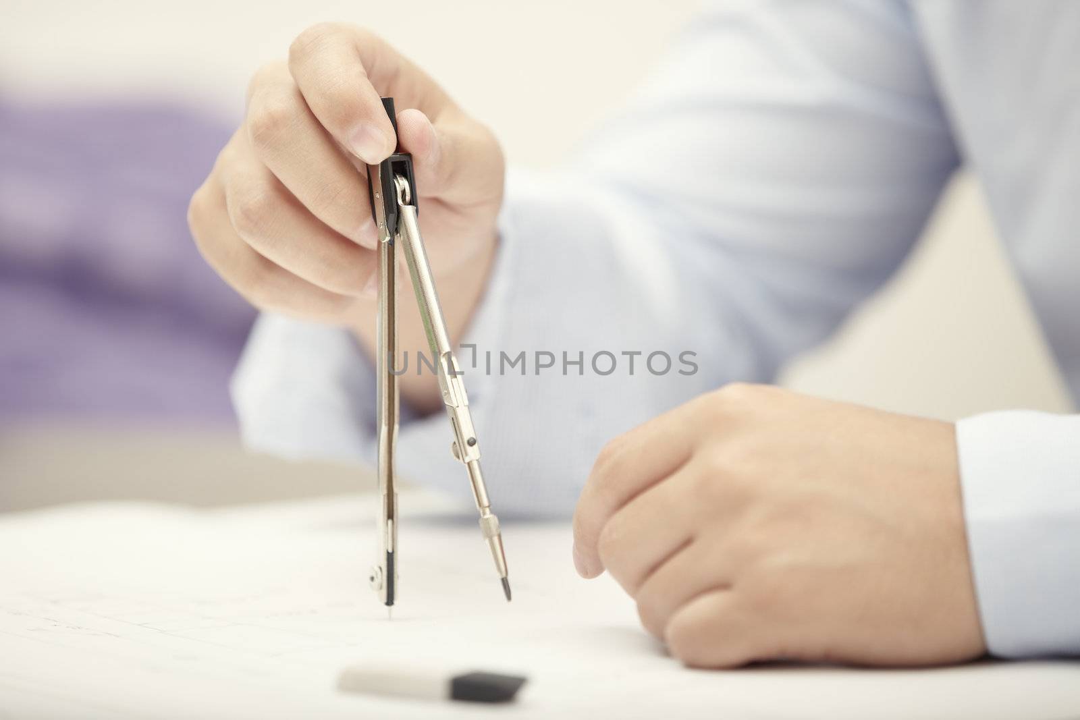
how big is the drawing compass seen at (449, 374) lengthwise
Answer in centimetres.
I'd guess 14.0 cm.
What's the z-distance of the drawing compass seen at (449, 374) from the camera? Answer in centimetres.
The camera is 41.2 cm from the drawing compass seen at (449, 374).
